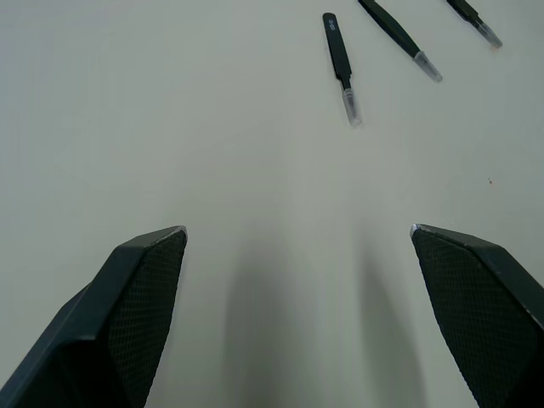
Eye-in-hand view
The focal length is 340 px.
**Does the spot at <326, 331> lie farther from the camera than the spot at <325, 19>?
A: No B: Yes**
A: No

